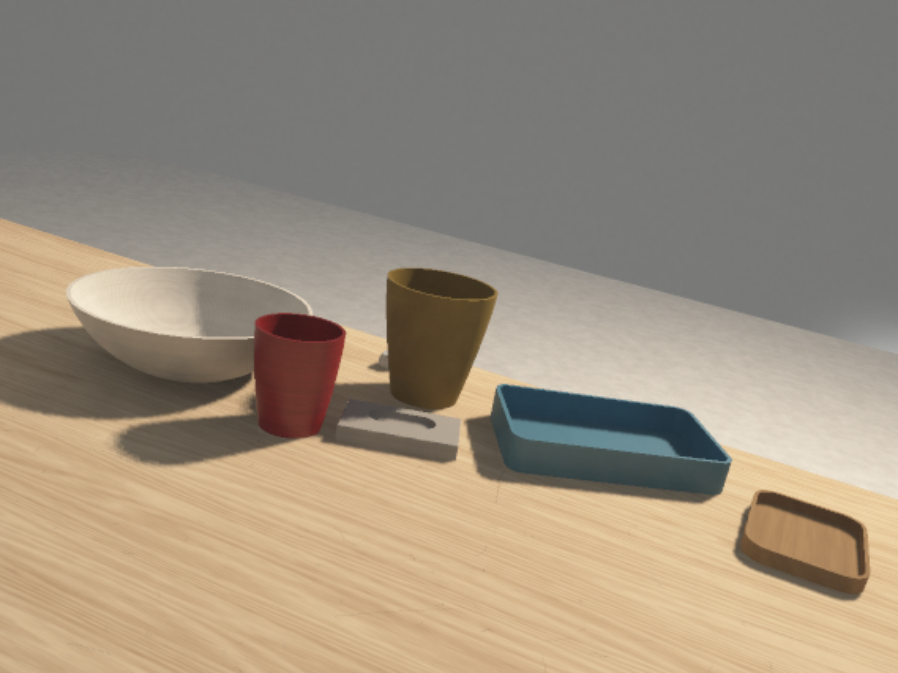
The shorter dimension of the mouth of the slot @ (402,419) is 0.022 m.
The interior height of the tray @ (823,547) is 0.008 m.
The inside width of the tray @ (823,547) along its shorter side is 0.070 m.
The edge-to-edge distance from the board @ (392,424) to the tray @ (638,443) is 0.028 m.
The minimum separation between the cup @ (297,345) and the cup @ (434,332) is 0.061 m.
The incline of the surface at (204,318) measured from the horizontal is 43 deg.
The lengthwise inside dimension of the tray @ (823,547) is 0.090 m.
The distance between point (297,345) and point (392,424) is 0.094 m.
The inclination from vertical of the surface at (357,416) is 90 deg.
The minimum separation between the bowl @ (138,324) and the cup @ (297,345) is 0.009 m.
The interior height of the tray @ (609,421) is 0.022 m.
